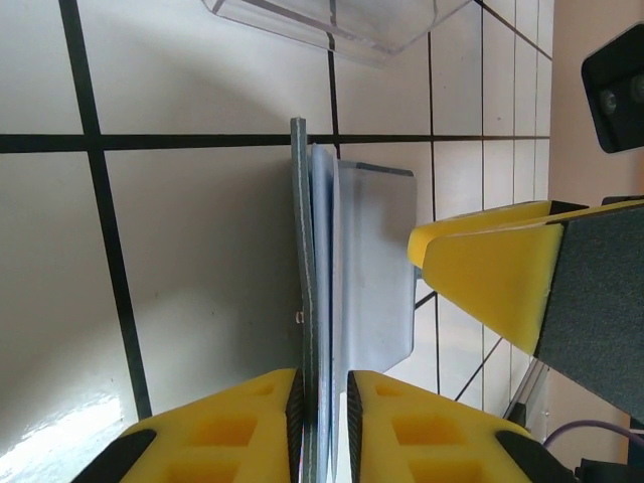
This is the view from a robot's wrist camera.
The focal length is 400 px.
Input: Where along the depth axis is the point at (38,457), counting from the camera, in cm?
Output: I'd say 9.1 centimeters.
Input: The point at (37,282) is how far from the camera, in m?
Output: That's 0.089 meters.
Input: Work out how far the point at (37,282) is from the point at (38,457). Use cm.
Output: roughly 4.1 centimeters
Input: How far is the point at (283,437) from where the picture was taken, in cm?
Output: I'd estimate 6.4 centimeters.
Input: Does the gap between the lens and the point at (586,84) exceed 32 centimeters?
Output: no
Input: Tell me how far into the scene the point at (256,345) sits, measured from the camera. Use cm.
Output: The depth is 14.3 centimeters.
